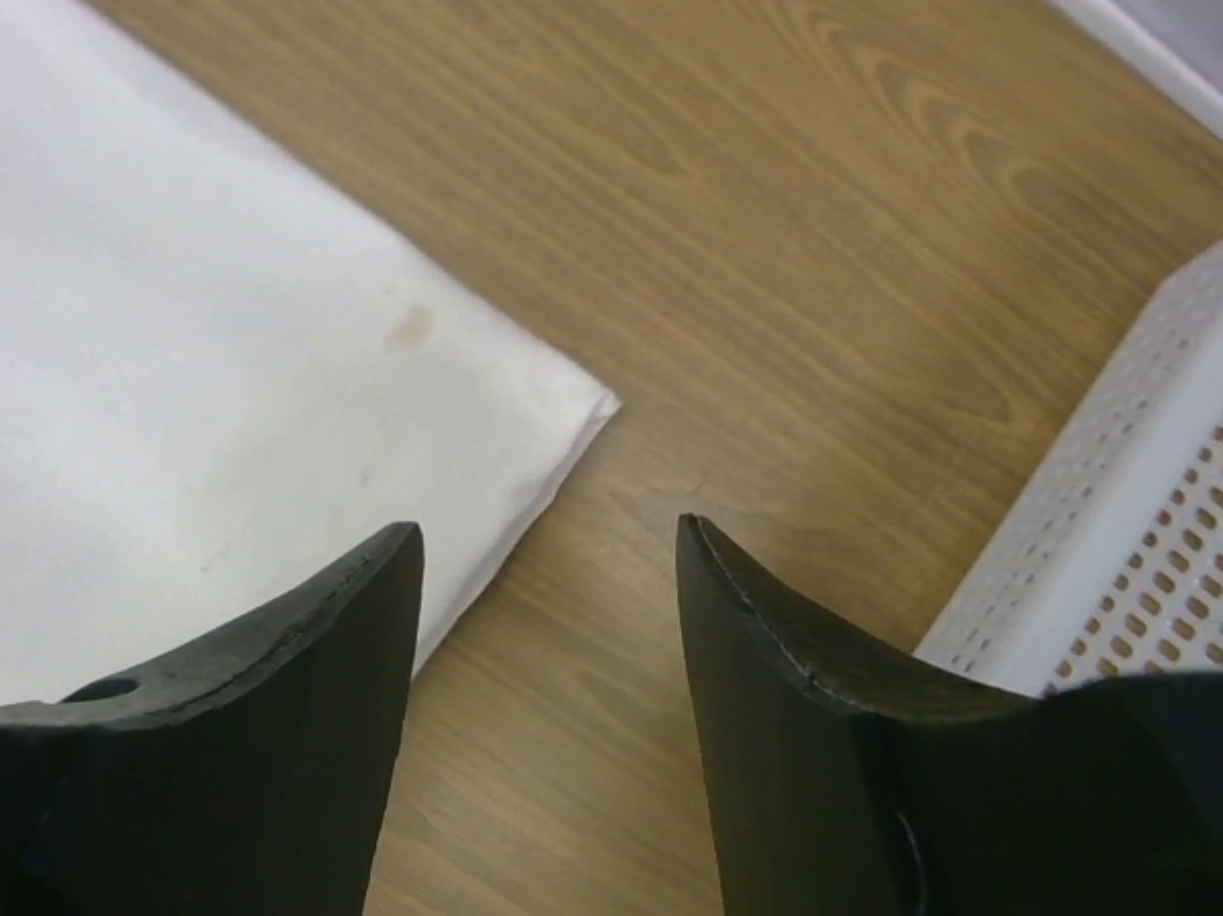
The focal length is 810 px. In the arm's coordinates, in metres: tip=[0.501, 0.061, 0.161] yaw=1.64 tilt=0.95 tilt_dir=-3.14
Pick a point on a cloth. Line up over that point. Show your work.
Cloth: pixel (198, 375)
Spot straight below the gripper: (530, 518)
Error right in the image ≈ -0.105 m
Error up in the image ≈ 0.046 m
Image right, in the arm's axes = (cos(yaw), sin(yaw)) = (cos(1.64), sin(1.64)) = (-0.069, 0.998)
Image up, in the arm's axes = (-sin(yaw), cos(yaw)) = (-0.998, -0.069)
Move = error right · image right + error up · image up = -0.105 · (-0.069, 0.998) + 0.046 · (-0.998, -0.069) = (-0.039, -0.108) m
New position = tip + move = (0.501, 0.061) + (-0.039, -0.108) = (0.462, -0.047) m
Length of the move = √((-0.039)² + (-0.108)²) = 0.115 m
Lined up before moving (within 0.02 m)? 0.115 ≥ 0.02, so no
